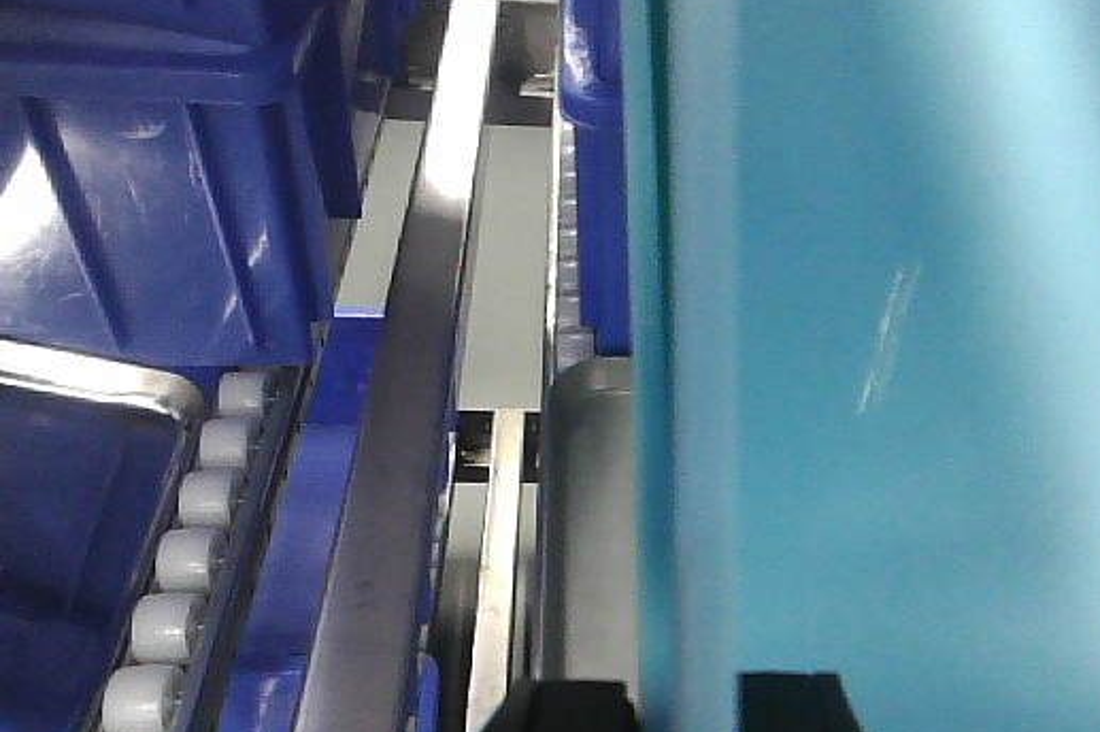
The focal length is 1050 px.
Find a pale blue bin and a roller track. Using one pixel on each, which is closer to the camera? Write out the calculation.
Pale blue bin: pixel (1020, 403), depth ~ 21.5 cm
Roller track: pixel (150, 639), depth ~ 41.5 cm
Depths: 21.5 < 41.5
Closer to the camera: pale blue bin
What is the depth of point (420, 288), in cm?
58.7
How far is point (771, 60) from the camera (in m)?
0.219
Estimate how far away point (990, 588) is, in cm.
21.2
